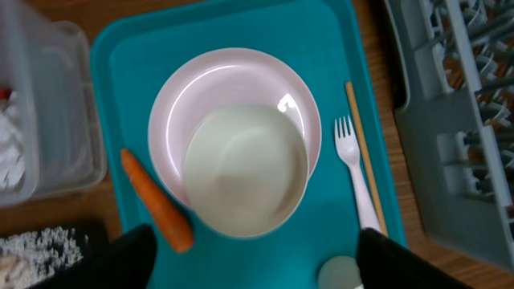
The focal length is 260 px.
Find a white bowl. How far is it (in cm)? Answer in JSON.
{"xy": [246, 163], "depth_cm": 27.5}
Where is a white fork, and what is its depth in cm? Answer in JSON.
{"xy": [347, 144], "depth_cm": 29.8}
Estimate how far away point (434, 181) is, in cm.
27.3
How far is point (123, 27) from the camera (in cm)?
29.3
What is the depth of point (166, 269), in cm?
29.8
